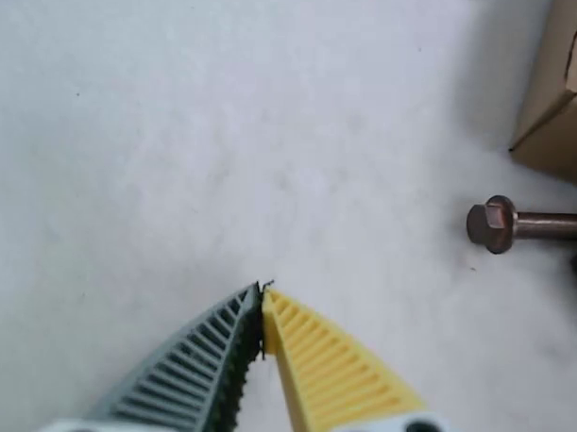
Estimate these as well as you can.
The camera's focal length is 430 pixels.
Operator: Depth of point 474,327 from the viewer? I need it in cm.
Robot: 15.0
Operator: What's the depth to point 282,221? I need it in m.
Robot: 0.163
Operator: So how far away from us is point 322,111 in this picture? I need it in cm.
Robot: 18.1
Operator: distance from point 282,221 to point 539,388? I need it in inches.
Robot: 4.1
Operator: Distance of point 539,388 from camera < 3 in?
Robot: no
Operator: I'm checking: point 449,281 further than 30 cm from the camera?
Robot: no
